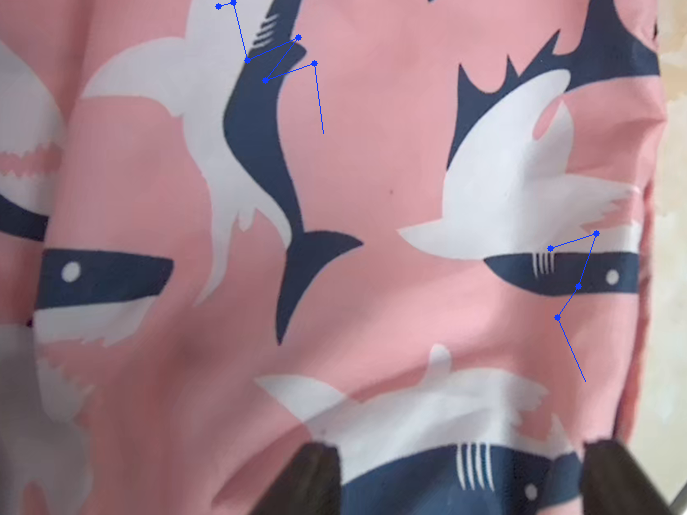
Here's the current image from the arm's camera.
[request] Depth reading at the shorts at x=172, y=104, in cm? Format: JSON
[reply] {"value_cm": 18.1}
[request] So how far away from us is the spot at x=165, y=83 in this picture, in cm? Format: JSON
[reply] {"value_cm": 18.0}
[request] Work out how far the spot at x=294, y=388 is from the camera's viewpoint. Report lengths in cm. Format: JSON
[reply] {"value_cm": 19.1}
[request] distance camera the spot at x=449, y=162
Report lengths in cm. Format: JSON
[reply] {"value_cm": 18.9}
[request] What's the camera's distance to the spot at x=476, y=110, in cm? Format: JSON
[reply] {"value_cm": 18.8}
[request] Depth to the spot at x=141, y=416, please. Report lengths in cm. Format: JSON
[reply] {"value_cm": 18.9}
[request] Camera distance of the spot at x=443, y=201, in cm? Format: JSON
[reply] {"value_cm": 18.9}
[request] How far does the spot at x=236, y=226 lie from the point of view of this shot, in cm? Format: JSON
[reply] {"value_cm": 18.6}
